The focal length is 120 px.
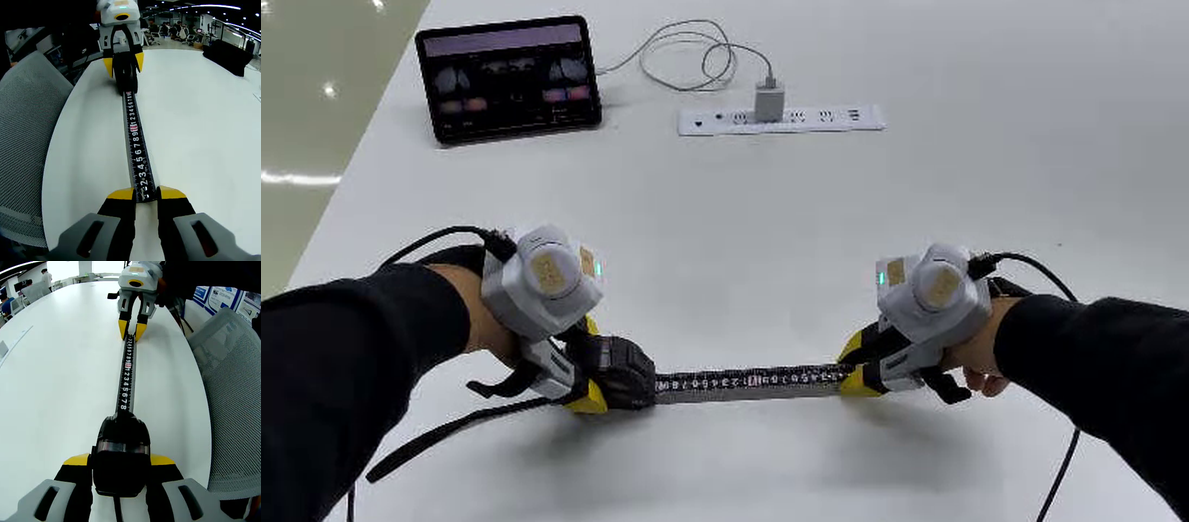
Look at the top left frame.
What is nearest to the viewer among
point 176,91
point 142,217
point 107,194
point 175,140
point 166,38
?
point 142,217

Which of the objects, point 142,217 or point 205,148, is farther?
point 205,148

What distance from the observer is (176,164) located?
0.443ft

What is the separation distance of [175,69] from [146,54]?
21.8 centimetres

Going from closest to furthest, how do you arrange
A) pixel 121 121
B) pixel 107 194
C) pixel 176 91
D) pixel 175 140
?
pixel 107 194, pixel 175 140, pixel 121 121, pixel 176 91

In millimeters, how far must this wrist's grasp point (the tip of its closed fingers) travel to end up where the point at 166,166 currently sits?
36

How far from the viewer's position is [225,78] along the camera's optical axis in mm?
256

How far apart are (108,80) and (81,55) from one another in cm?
93.2

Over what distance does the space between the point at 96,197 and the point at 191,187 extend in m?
0.12

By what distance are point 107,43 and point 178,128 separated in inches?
8.88

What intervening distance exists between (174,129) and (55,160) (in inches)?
8.30

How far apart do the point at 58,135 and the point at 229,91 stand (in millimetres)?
429

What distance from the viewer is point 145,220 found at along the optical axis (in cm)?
10.0

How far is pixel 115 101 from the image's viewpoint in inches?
9.22

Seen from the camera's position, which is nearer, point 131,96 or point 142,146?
point 142,146

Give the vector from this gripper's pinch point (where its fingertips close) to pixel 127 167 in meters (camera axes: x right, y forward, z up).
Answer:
(-0.022, 0.022, 0.017)

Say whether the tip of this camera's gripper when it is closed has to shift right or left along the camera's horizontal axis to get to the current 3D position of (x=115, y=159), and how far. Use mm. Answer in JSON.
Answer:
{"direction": "left", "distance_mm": 39}

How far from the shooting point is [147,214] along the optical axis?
104mm

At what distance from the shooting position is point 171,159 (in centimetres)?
14.1

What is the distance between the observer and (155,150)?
0.15m

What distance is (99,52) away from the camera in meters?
0.86

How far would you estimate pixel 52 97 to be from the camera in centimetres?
27.3

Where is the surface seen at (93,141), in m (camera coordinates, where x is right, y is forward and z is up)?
(-0.060, 0.180, -0.018)

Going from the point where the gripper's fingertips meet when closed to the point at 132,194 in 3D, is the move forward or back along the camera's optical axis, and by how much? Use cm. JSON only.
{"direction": "back", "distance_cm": 3.9}

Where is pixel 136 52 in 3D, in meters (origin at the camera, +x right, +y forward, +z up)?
(0.009, 0.213, 0.173)

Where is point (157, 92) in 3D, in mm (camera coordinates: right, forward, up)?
(56, 232, 81)

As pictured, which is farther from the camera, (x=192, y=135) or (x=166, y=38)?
(x=166, y=38)
